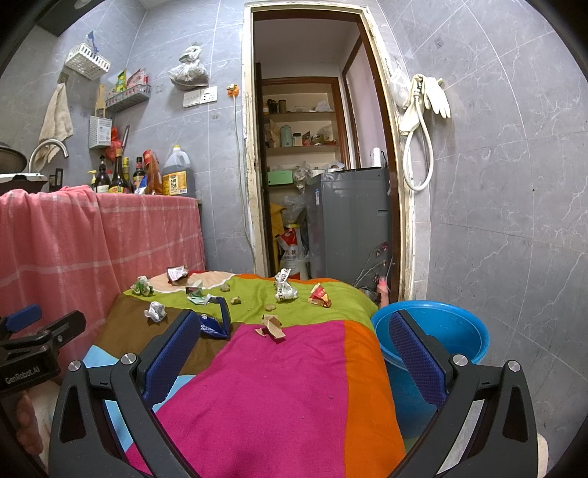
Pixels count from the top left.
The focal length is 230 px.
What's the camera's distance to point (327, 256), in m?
1.332 meters.
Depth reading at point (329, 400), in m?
0.181 meters.
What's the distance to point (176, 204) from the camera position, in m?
0.650 meters.
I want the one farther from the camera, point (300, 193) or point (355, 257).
Point (300, 193).
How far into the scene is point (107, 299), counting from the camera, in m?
0.309 meters.
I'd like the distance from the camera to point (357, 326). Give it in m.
0.329 meters.
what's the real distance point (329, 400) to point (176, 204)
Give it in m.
0.681 meters.
